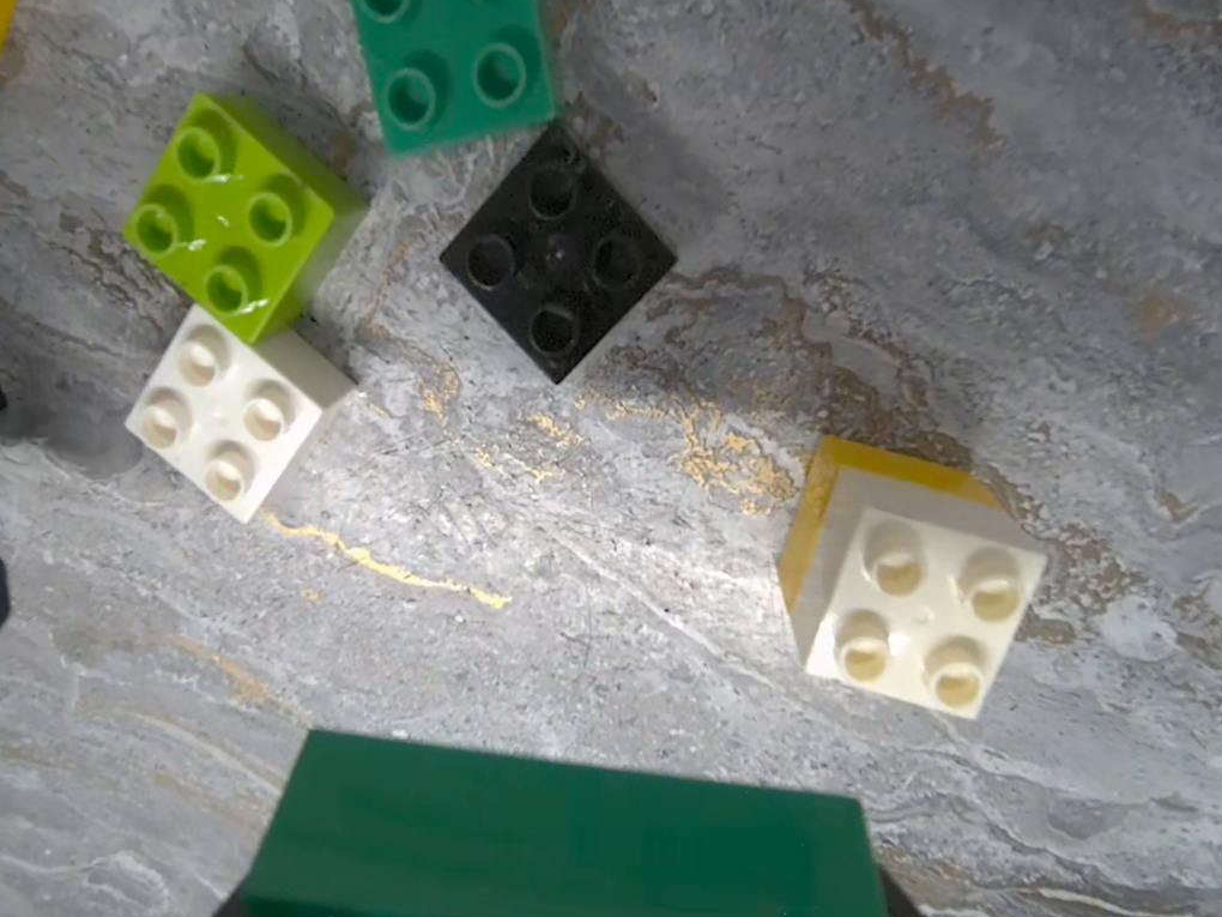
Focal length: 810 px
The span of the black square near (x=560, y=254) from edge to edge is 31 mm.
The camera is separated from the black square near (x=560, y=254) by 146 mm.
